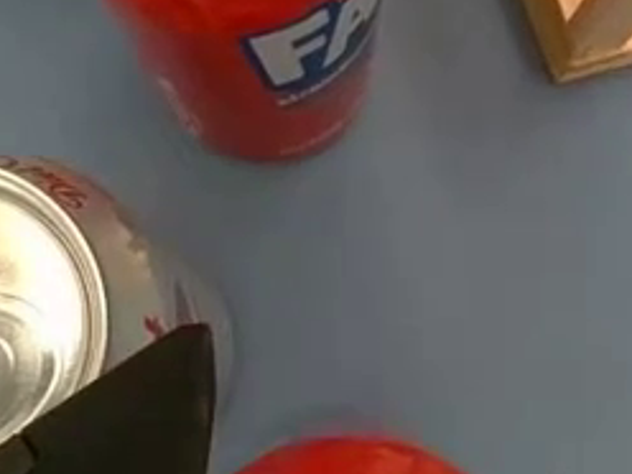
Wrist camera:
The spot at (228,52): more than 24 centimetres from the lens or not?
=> no
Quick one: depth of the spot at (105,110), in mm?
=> around 260 millimetres
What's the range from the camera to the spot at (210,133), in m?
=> around 0.230 metres
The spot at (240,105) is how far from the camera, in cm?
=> around 19.6 centimetres
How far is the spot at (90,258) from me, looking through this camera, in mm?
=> around 133 millimetres
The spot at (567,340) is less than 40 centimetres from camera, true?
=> yes
